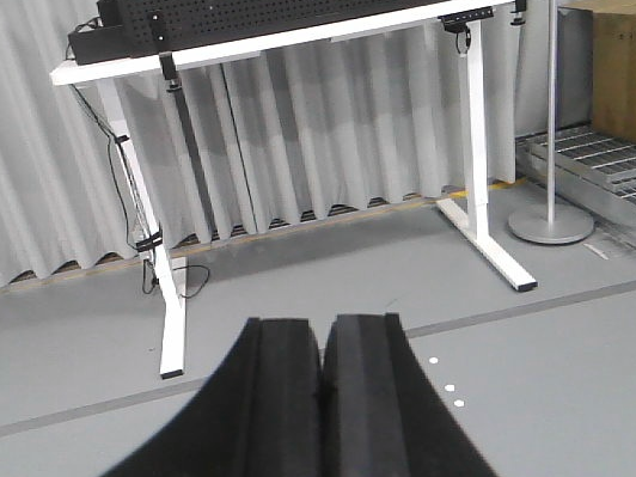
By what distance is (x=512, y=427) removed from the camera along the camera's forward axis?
1.301 m

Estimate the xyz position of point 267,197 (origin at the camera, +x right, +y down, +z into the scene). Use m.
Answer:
(-0.195, -0.156, 2.250)

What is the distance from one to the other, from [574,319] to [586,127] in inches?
39.99

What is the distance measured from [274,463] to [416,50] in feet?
7.105

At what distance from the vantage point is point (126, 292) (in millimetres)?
2057

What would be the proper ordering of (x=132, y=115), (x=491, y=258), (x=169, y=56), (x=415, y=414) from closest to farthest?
1. (x=415, y=414)
2. (x=169, y=56)
3. (x=491, y=258)
4. (x=132, y=115)

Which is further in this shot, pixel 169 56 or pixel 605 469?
pixel 169 56

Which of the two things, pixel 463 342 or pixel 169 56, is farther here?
pixel 463 342

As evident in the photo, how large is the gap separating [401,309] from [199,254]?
0.881 meters

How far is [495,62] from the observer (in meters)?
2.177

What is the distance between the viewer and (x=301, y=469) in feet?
0.281

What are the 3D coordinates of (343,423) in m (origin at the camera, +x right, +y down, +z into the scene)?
(0.004, 0.029, 0.094)

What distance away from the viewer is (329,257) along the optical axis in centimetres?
208.3

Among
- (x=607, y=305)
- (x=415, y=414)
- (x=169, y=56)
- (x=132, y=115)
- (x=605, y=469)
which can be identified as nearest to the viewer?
(x=415, y=414)

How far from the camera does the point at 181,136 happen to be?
207.1 centimetres

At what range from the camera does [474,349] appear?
1537 mm

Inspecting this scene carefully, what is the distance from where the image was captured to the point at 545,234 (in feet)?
6.417

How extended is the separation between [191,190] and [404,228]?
0.796 meters

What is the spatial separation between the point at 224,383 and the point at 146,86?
6.821ft

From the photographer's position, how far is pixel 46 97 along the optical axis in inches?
79.11

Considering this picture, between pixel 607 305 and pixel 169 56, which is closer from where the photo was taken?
pixel 169 56

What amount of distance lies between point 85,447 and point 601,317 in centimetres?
133.5

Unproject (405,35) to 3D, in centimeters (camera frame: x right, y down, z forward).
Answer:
(31.4, -72.8, 207.9)
